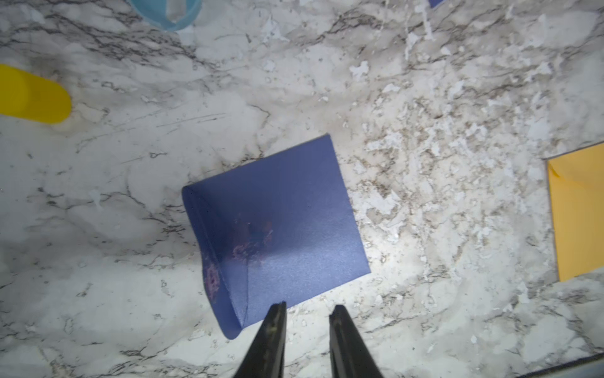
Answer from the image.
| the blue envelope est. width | 11.9 cm |
